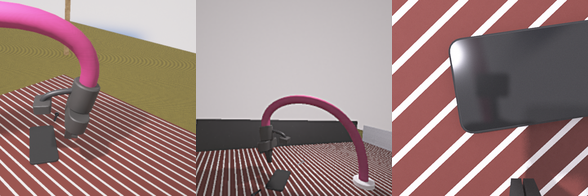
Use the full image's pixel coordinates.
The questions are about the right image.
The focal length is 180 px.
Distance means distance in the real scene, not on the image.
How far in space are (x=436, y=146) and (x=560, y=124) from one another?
105 millimetres

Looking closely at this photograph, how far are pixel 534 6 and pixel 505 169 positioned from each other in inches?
5.31

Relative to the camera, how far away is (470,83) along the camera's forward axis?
0.462 ft

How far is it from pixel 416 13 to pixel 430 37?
0.070 feet

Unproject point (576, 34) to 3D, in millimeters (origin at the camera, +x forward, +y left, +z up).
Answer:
(137, -66, 48)

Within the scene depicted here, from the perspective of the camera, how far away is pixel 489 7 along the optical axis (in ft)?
0.475

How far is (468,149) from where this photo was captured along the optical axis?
153mm

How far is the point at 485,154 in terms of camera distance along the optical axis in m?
0.153

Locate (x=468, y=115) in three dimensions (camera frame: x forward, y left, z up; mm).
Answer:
(143, 17, -14)

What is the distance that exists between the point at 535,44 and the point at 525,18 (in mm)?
25

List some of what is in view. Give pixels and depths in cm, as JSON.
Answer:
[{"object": "phone", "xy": [541, 74], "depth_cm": 14.0}]

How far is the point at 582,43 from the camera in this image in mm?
138

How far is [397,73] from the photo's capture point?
0.490ft

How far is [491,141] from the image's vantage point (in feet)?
0.499

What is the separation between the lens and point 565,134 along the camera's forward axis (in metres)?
0.151
